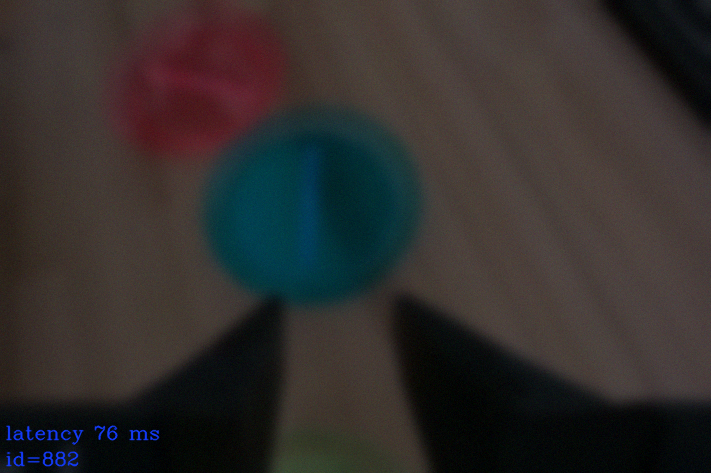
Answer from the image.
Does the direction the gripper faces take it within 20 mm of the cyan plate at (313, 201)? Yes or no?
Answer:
No
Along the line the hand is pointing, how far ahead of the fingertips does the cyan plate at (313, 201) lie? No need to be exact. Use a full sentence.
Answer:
Depth-wise, along the approach, the cyan plate at (313, 201) lies in front of the fingers by 221 mm.
